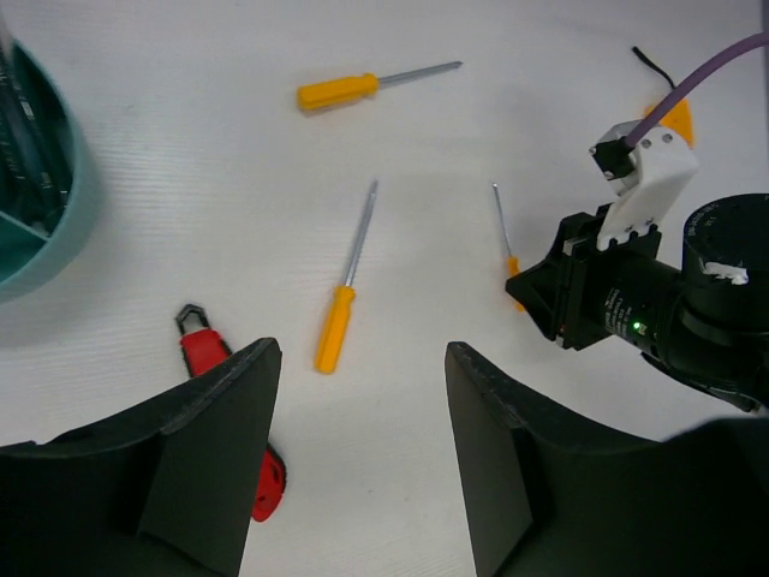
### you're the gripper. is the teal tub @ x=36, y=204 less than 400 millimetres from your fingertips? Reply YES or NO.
YES

